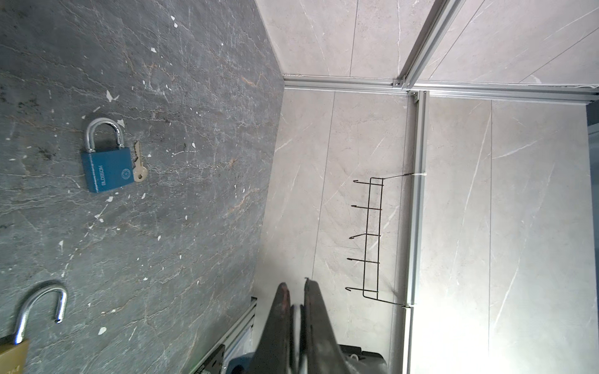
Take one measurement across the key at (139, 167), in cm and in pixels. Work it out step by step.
True size ≈ 3.6 cm
Endpoints: (134, 147), (142, 180)
Size in pixels = √((142 − 134)² + (180 − 147)²) = 34 px
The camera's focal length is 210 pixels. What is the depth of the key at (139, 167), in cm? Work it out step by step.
Depth = focal length × true size / size in pixels = 210 × 3.6 / 34 = 22.2 cm
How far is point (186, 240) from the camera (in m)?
0.330
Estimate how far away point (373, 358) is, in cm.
17.1
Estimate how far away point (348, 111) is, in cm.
75.1
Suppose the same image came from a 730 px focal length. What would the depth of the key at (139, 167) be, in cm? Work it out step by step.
Depth = focal length × true size / size in pixels = 730 × 3.6 / 34 = 77.3 cm
